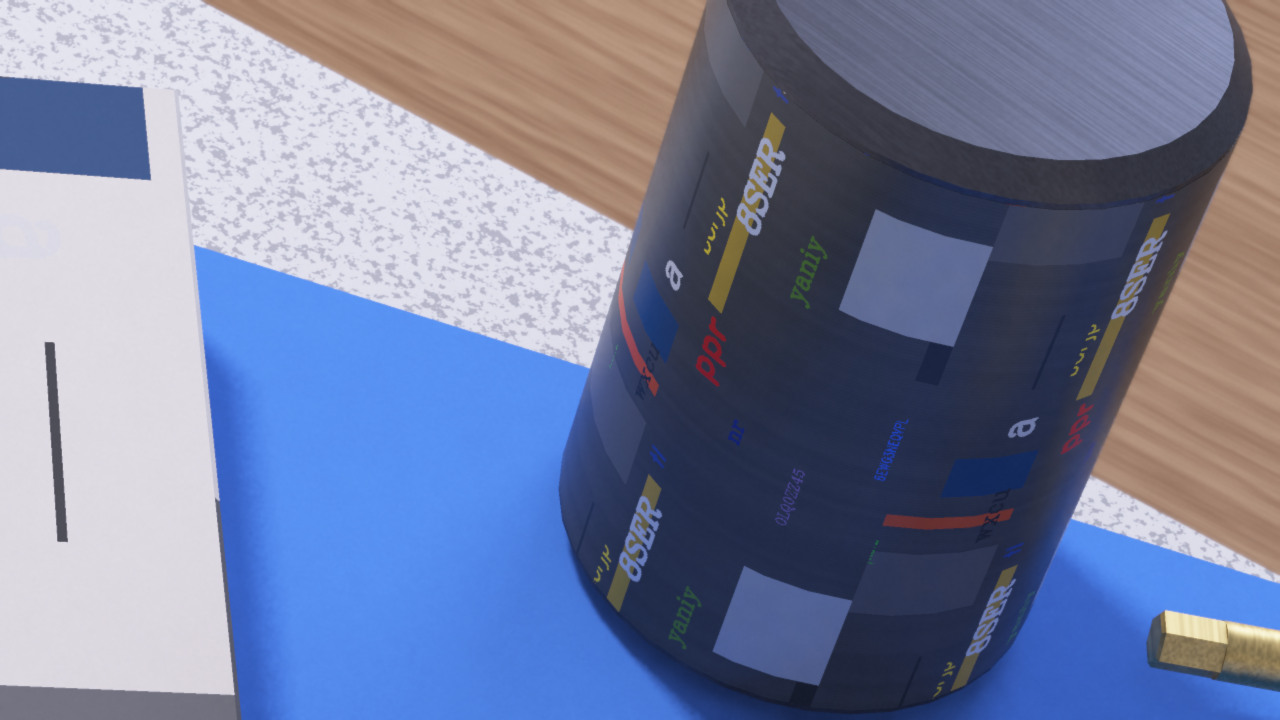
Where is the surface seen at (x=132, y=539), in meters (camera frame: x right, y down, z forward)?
(-0.067, 0.024, 0.562)

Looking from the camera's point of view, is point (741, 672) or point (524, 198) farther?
point (524, 198)

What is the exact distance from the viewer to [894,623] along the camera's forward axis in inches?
23.76

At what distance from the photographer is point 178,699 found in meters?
0.544

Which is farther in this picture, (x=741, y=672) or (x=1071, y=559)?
(x=1071, y=559)

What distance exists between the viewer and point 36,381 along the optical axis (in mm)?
579

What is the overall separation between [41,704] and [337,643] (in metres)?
0.077

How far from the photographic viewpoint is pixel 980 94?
55.4cm

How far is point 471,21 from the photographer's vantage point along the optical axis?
72.78 inches

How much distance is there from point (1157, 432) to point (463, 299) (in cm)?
112.3

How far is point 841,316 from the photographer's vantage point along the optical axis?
0.565 metres

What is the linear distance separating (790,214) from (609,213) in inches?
48.08

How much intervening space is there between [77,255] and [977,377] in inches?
5.06

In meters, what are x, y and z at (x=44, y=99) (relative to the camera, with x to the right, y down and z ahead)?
(-0.087, -0.038, 0.619)

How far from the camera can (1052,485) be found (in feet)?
1.956

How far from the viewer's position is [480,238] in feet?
2.223

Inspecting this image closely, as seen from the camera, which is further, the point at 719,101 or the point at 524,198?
the point at 524,198
